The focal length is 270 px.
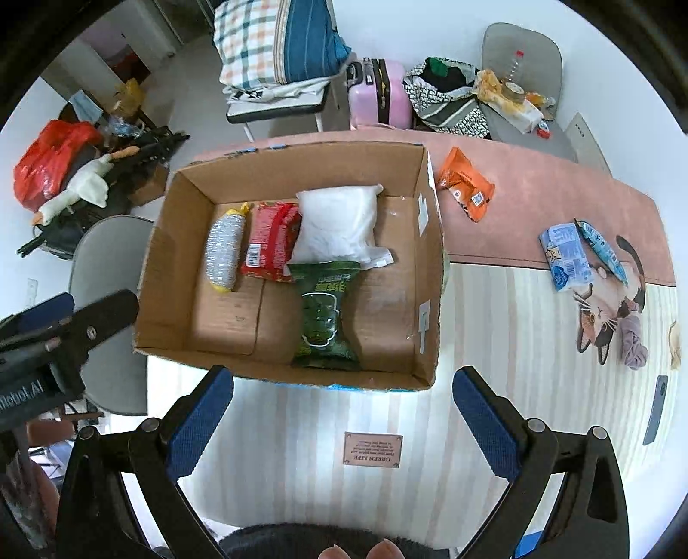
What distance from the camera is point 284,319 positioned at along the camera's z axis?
1.132 ft

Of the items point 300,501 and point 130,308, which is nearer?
point 130,308

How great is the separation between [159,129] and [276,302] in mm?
1860

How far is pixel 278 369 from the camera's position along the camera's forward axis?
0.929 feet

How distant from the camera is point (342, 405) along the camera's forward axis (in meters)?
0.318

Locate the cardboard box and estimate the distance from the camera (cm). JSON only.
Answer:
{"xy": [430, 258], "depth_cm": 26.3}

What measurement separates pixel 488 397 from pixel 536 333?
316 millimetres

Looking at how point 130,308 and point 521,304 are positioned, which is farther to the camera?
point 521,304

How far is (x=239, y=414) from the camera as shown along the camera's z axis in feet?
1.082

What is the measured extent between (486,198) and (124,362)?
669 mm

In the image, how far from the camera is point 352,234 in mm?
299

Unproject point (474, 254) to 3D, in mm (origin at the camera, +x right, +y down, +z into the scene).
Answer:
(185, -53, 335)

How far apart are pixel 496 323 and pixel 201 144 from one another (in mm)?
1953

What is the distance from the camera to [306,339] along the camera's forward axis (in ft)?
0.960

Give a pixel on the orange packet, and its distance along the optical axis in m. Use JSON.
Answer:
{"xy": [467, 189], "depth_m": 0.326}

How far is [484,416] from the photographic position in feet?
0.252

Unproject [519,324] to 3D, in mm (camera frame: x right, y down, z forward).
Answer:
(248, 44, 307)

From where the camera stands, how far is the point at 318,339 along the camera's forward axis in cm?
28.7

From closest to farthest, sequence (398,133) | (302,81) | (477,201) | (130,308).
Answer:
(130,308) < (477,201) < (398,133) < (302,81)
